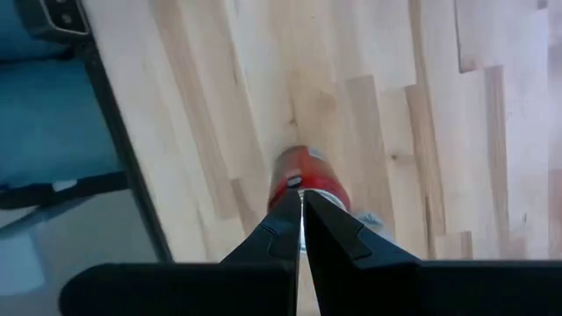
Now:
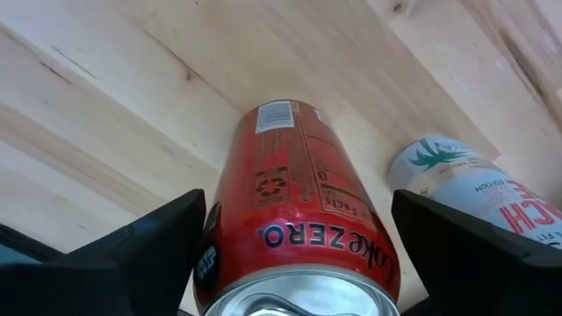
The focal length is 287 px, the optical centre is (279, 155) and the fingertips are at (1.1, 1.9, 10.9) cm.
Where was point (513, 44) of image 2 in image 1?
[428, 204]
